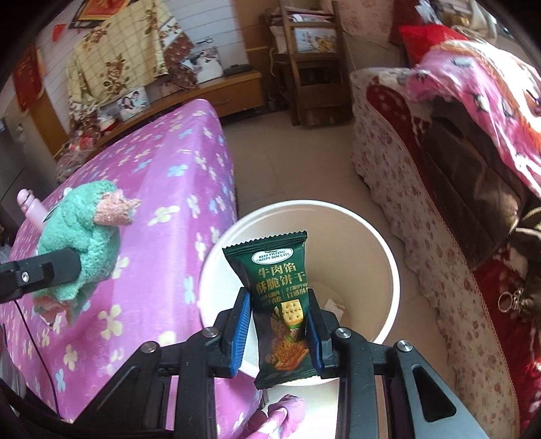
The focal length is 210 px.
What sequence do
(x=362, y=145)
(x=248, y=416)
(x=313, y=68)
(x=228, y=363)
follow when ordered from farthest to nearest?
(x=313, y=68) → (x=362, y=145) → (x=248, y=416) → (x=228, y=363)

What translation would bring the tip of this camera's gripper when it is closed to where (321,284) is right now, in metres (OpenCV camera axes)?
(0.113, 0.074, 0.351)

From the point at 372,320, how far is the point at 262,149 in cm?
108.0

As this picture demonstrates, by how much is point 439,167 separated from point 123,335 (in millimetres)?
531

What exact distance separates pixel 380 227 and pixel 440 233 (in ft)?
1.093

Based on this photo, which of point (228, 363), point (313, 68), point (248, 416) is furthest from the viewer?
point (313, 68)

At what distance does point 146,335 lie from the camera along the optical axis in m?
0.149

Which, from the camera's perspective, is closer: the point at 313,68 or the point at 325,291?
the point at 325,291

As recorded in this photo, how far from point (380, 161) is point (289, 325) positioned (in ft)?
2.199

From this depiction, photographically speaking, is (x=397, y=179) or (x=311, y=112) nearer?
(x=397, y=179)

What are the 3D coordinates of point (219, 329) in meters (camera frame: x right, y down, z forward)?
(-0.023, 0.040, 0.082)

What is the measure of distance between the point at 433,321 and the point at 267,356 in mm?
641

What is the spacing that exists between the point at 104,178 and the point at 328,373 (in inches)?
23.27

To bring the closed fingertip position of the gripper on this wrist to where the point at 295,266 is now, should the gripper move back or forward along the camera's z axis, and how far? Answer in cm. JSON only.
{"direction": "back", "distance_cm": 1.9}

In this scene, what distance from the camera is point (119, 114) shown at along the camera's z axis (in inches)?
42.22

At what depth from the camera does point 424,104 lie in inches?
11.10

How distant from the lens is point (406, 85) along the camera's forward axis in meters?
0.278

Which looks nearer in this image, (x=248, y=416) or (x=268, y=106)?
(x=248, y=416)

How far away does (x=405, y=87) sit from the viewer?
0.942 ft

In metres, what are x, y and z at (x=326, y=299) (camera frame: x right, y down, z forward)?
(0.122, 0.143, 0.460)

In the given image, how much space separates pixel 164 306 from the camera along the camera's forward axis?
0.168m

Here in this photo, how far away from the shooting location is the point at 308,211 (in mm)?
324

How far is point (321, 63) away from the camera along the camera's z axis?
92.1 cm

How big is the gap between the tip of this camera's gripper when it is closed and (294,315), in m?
0.034

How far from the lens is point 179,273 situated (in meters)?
0.203

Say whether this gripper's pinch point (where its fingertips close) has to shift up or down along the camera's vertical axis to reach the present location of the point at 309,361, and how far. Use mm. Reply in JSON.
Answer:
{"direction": "down", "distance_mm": 26}

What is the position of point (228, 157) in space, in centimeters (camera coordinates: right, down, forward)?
(-15.8, -28.0, 66.7)
